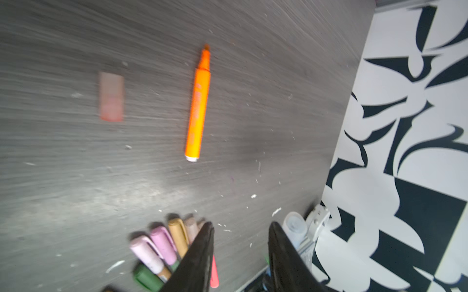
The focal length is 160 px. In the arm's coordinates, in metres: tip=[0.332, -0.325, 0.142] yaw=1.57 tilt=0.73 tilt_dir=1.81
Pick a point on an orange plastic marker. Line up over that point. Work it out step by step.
Orange plastic marker: pixel (202, 73)
Going straight down, the gripper lands at: (163, 160)
Error right in the image ≈ 0.046 m
Error up in the image ≈ 0.087 m
Image right, in the arm's axes = (cos(yaw), sin(yaw)) = (cos(1.57), sin(1.57)) = (0.001, 1.000)
Image up, in the arm's axes = (-sin(yaw), cos(yaw)) = (-1.000, 0.001)
Move = error right × image right + error up × image up = 0.046 × (0.001, 1.000) + 0.087 × (-1.000, 0.001) = (-0.087, 0.046) m
New position = tip + move = (0.332, -0.325) + (-0.087, 0.046) = (0.245, -0.279) m
Length of the move = √((-0.087)² + 0.046²) = 0.098 m
Lined up to begin with (within 0.02 m)? 0.098 ≥ 0.02, so no
